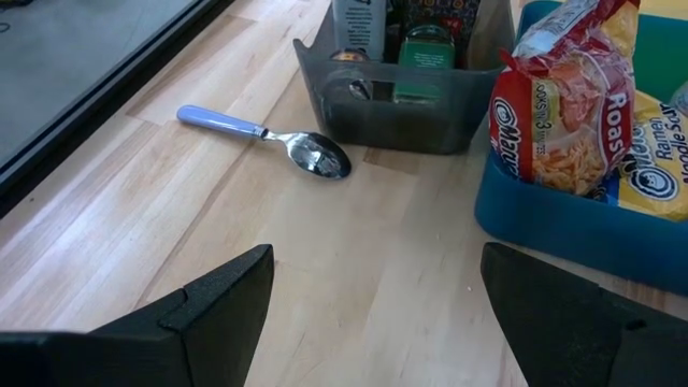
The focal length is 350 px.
Please determine how far apart the dark grey box at x=409, y=97 and the red noodle packet at x=559, y=118 are. Give it in centimeters. Return JSON. -> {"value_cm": 9.7}
Compute the depth of the dark grey box at x=409, y=97 in camera coordinates. Give it in centimeters. Return JSON. -> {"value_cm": 22.5}
How far does the camera sit from the surface at x=268, y=352? Give it in centimeters. Return JSON. -> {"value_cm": 19.5}
What's the length of the vector from the surface at x=262, y=172 to the blue-handled spoon at x=263, y=134? Give it in centimeters. Return JSON. -> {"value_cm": 3.0}
